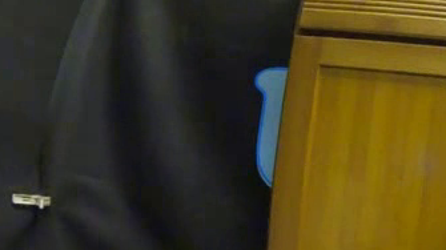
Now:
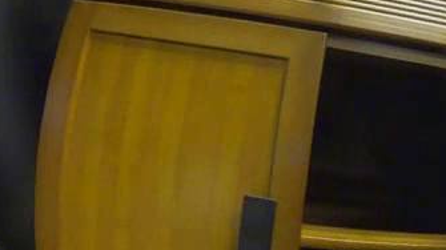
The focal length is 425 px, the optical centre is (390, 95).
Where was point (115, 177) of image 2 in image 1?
[359, 204]
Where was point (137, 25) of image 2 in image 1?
[370, 59]
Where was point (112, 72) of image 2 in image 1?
[349, 105]
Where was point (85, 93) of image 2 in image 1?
[322, 126]
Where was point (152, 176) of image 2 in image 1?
[398, 200]
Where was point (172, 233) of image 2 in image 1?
out of view
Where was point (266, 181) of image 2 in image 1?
out of view
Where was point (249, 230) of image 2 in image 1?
out of view
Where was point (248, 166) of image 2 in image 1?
out of view
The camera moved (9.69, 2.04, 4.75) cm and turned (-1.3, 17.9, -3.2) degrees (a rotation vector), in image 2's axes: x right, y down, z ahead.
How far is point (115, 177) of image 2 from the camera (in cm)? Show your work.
In image 1: (359, 204)
Lens distortion: too large to triangulate
Estimated depth ~ 33.6 cm
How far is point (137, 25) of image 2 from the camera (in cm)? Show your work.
In image 1: (370, 59)
Lens distortion: too large to triangulate
Estimated depth ~ 36.1 cm
